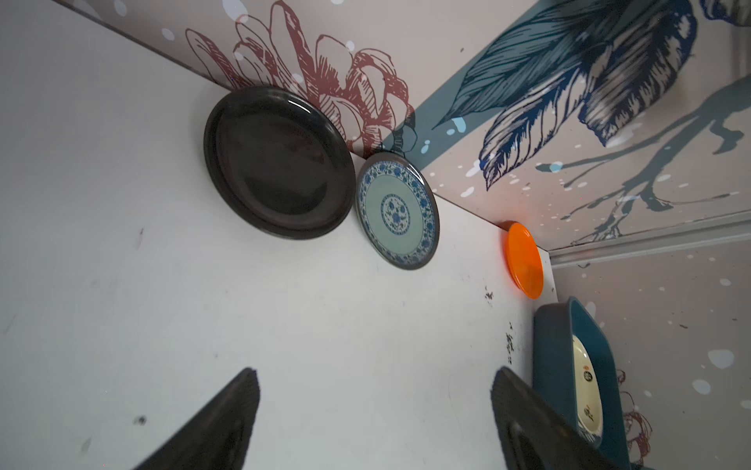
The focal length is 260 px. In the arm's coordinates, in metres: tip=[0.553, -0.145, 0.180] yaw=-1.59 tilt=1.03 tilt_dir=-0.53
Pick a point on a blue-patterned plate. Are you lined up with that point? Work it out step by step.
Blue-patterned plate: at (397, 209)
Spot straight below the gripper: (243, 362)
Error right in the image ≈ 0.170 m
Error up in the image ≈ 0.171 m
Image right, in the arm's axes = (cos(yaw), sin(yaw)) = (cos(-1.59), sin(-1.59)) = (-0.019, -1.000)
Image up, in the arm's axes = (-sin(yaw), cos(yaw)) = (1.000, -0.019)
Move = error right * image right + error up * image up = 0.170 * (-0.019, -1.000) + 0.171 * (1.000, -0.019) = (0.168, -0.173) m
New position = tip + move = (0.553, -0.145) + (0.168, -0.173) = (0.721, -0.318) m
Distance to move = sqrt(0.168^2 + (-0.173)^2) = 0.241 m
Lined up (within 0.02 m)? 0.241 >= 0.02, so no
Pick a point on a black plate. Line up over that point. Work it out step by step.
Black plate: at (275, 149)
Spot straight below the gripper: (243, 362)
Error right in the image ≈ -0.002 m
Error up in the image ≈ 0.182 m
Image right, in the arm's axes = (cos(yaw), sin(yaw)) = (cos(-1.59), sin(-1.59)) = (-0.019, -1.000)
Image up, in the arm's axes = (-sin(yaw), cos(yaw)) = (1.000, -0.019)
Move = error right * image right + error up * image up = -0.002 * (-0.019, -1.000) + 0.182 * (1.000, -0.019) = (0.182, -0.001) m
New position = tip + move = (0.553, -0.145) + (0.182, -0.001) = (0.735, -0.146) m
Distance to move = sqrt(0.182^2 + (-0.001)^2) = 0.182 m
Lined up already (within 0.02 m)? 0.182 >= 0.02, so no
